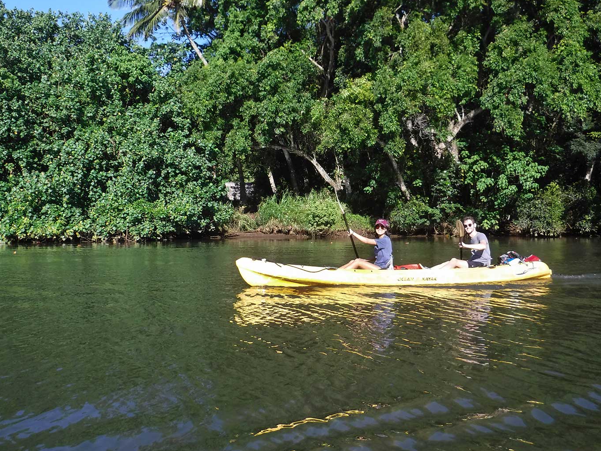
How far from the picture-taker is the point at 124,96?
23565mm

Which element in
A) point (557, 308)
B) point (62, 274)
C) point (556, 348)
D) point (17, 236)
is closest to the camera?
point (556, 348)

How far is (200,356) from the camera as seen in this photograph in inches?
267

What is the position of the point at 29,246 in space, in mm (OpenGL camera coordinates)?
(-8969, -709, -19943)

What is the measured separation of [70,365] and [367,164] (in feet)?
68.3

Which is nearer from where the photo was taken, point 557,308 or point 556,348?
point 556,348

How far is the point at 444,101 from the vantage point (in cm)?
2082

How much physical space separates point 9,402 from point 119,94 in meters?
19.2

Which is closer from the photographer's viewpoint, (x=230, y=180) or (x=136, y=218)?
(x=136, y=218)

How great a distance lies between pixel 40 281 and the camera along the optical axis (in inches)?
470

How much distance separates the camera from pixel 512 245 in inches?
789

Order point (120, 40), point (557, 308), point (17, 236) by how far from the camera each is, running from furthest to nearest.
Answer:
1. point (120, 40)
2. point (17, 236)
3. point (557, 308)

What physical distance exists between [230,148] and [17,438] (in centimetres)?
1898

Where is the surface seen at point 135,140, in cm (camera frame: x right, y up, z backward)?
(-602, 310, -2208)

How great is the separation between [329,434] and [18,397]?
2.89 metres

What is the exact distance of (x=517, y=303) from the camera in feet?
32.4

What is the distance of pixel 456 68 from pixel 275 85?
21.9 feet

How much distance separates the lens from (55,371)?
6.23 meters

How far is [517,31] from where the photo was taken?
20.8 metres

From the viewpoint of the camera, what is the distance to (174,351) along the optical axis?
6987 mm

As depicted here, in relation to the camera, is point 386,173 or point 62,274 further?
point 386,173

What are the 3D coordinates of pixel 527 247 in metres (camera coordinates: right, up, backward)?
(7.21, -0.71, -19.22)

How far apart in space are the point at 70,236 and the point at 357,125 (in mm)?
10961
